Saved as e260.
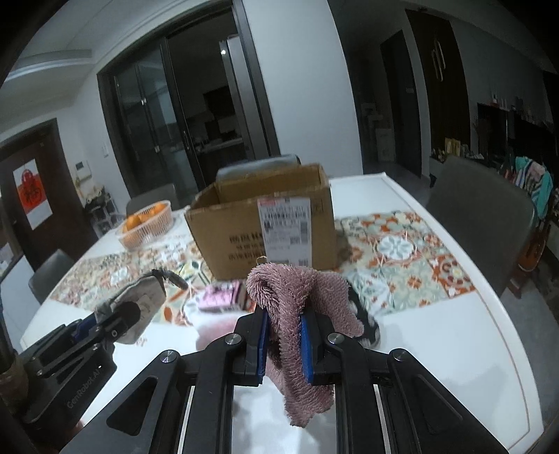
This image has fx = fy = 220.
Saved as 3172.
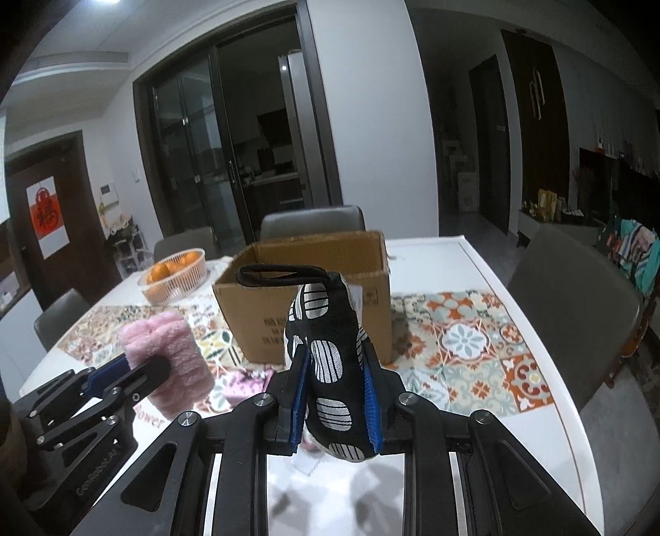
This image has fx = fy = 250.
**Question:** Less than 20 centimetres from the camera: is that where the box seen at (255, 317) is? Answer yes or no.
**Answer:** No

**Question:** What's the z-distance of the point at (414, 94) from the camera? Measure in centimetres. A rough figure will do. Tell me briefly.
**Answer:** 109 centimetres, roughly.

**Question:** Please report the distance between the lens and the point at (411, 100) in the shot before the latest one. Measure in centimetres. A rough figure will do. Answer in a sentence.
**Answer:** Its depth is about 201 centimetres.

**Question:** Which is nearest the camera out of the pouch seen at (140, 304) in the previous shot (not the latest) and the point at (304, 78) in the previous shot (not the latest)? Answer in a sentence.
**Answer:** The pouch seen at (140, 304) in the previous shot (not the latest) is closest.

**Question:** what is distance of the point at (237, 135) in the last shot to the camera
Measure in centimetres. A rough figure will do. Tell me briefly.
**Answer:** 317 centimetres from the camera.

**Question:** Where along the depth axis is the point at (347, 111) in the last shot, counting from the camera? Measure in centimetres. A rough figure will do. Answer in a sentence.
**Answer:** The point at (347, 111) in the last shot sits about 120 centimetres away.

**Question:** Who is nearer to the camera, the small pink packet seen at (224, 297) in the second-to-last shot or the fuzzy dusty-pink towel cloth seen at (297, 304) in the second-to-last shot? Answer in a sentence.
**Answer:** The fuzzy dusty-pink towel cloth sits closer.

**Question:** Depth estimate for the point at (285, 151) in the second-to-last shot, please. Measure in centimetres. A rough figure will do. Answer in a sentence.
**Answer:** I'd estimate 146 centimetres.

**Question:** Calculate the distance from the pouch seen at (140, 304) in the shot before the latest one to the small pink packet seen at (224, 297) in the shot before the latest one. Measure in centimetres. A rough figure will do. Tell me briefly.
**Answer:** 18 centimetres or so.

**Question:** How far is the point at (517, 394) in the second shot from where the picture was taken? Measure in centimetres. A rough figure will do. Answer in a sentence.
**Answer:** I'd say 25 centimetres.

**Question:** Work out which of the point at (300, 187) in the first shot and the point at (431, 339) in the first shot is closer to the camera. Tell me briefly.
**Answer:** Should be the point at (431, 339) in the first shot.

